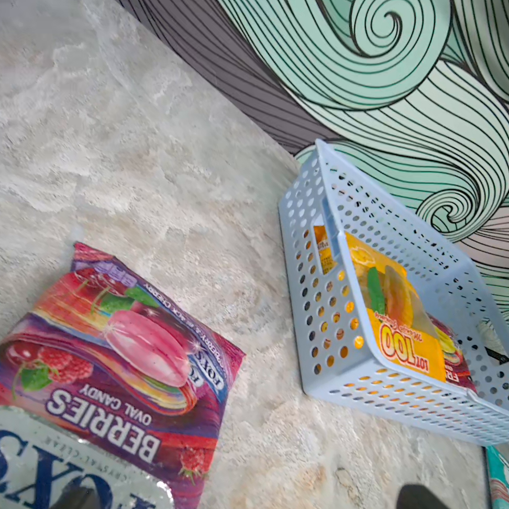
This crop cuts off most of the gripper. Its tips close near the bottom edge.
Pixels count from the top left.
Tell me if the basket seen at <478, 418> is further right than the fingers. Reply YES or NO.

YES.

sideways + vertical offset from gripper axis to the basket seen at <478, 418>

234 millimeters right / 171 millimeters down.

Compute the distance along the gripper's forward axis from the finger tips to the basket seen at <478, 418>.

205 millimeters.

